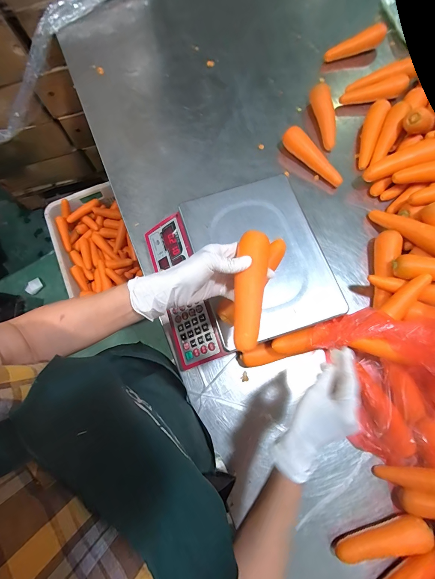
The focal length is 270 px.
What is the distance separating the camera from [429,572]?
407 mm

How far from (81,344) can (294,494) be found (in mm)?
319

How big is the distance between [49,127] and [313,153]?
1.116m

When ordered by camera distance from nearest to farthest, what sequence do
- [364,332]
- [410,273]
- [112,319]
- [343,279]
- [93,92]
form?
1. [112,319]
2. [364,332]
3. [410,273]
4. [343,279]
5. [93,92]

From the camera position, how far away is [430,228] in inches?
20.46

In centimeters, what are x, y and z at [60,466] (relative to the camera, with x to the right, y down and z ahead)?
(-11.4, 12.8, 19.4)

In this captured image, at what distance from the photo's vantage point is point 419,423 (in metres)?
0.476

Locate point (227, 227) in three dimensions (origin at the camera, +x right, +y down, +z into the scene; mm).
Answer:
(20, -116, 506)

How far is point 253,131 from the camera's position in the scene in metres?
0.700

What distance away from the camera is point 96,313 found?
340mm

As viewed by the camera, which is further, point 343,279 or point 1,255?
point 1,255

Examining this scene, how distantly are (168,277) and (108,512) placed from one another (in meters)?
0.222

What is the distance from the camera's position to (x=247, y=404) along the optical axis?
518 millimetres

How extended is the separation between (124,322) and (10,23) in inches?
43.69

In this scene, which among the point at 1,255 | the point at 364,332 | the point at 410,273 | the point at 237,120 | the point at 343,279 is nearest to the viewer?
the point at 364,332

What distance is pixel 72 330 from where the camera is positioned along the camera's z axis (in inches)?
13.35

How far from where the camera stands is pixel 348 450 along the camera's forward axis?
1.614 ft

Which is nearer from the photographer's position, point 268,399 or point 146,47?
point 268,399

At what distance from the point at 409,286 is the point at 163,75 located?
0.841 metres

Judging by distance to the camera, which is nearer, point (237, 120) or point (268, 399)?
point (268, 399)

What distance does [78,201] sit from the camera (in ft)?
4.039

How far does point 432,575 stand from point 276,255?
53.7cm

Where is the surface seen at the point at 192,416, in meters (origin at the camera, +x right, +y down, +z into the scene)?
(-0.041, 0.209, 0.444)
